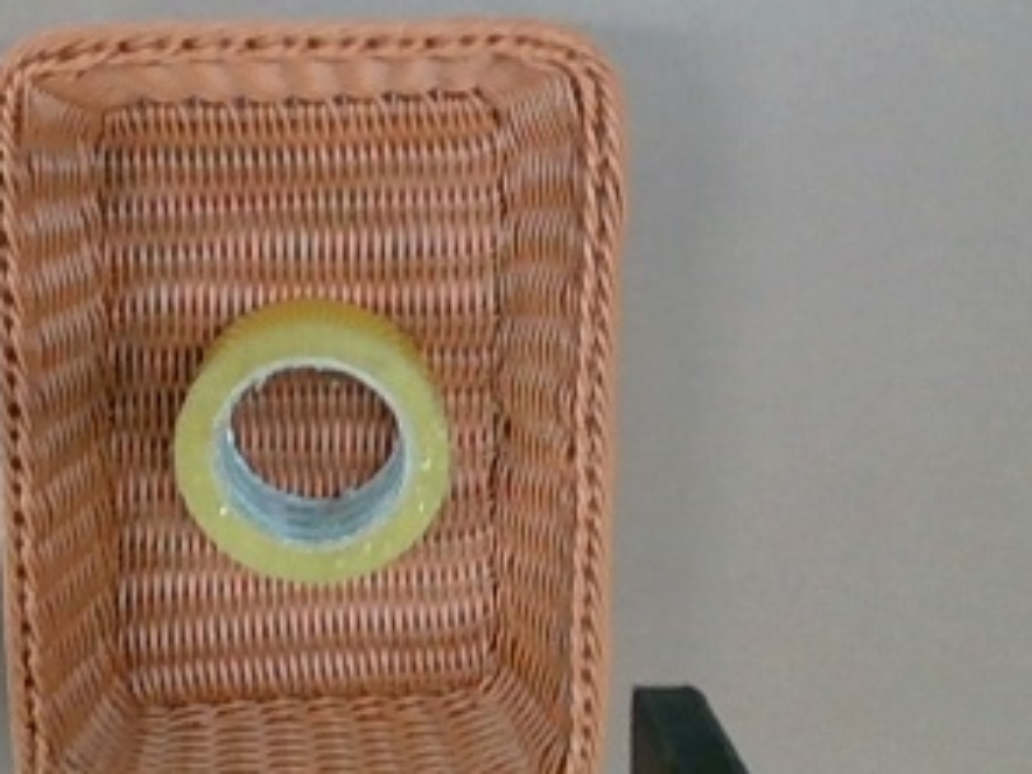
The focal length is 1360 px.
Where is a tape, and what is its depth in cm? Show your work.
Position in the image: (288, 534)
Endpoints: (313, 299), (313, 583)
Apparent size = 583 − 299 = 284 px
Physical size ≈ 11.6 cm
Depth = focal length × physical size / apparent size = 1360 × 11.6 / 284 = 55.5 cm
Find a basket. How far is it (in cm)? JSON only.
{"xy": [180, 173], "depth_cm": 57.6}
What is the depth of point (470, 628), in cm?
61.1
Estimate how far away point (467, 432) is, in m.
0.596
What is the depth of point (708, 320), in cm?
58.8
